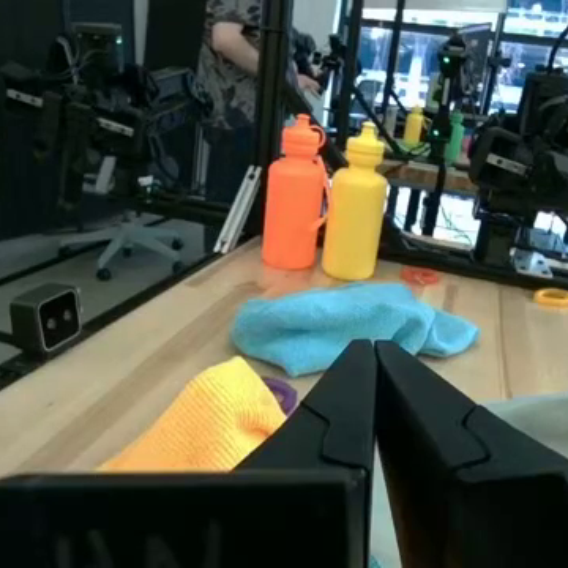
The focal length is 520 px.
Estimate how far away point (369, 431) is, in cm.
6.8
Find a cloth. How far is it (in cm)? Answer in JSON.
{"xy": [295, 330], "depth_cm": 45.3}
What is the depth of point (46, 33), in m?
2.652
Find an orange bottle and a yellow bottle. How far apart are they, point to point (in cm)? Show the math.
Orange bottle: pixel (298, 180), depth ≈ 64.3 cm
Yellow bottle: pixel (355, 199), depth ≈ 63.6 cm
Difference across the image ≈ 7.5 cm
Depth difference = 64.3 - 63.6 = 0.7 cm
Straight-line distance = √(difference across the image² + depth difference²) = √(7.5² + 0.7²) = 7.5 cm
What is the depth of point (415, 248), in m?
0.765
